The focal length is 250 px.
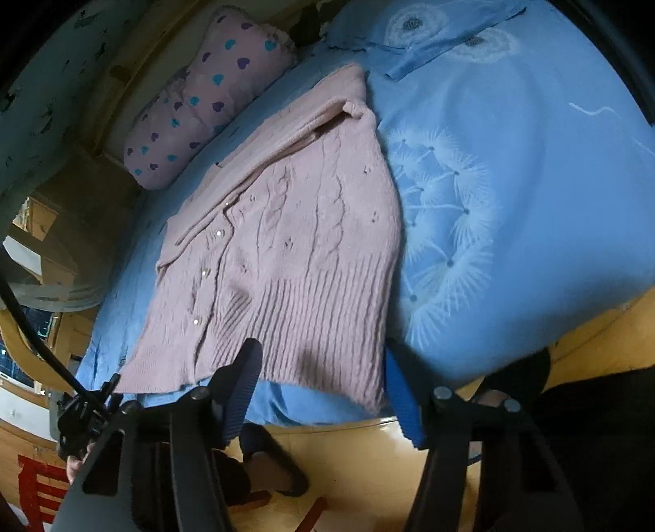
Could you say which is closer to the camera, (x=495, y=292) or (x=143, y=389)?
(x=495, y=292)

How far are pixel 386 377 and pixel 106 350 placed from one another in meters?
1.05

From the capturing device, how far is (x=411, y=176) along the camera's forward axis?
16.1cm

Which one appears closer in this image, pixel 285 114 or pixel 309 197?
pixel 309 197

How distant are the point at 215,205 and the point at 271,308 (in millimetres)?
264

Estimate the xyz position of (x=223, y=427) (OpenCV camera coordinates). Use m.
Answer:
(-0.030, 0.048, 0.066)

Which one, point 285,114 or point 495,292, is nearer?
point 495,292

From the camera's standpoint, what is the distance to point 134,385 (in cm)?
26.0

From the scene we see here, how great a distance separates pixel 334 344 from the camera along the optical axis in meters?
0.13

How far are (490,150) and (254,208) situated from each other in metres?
0.24

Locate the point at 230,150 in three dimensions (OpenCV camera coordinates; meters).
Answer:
(-0.213, -0.314, 0.540)

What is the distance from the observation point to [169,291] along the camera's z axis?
1.231 ft

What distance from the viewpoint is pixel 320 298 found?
15.1 cm

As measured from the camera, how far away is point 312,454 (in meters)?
0.51

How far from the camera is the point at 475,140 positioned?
135 mm

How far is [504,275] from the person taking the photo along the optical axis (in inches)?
3.83

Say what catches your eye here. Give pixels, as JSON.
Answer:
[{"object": "dark shoe", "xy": [293, 472]}]

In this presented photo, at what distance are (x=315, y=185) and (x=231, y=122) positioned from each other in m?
0.80
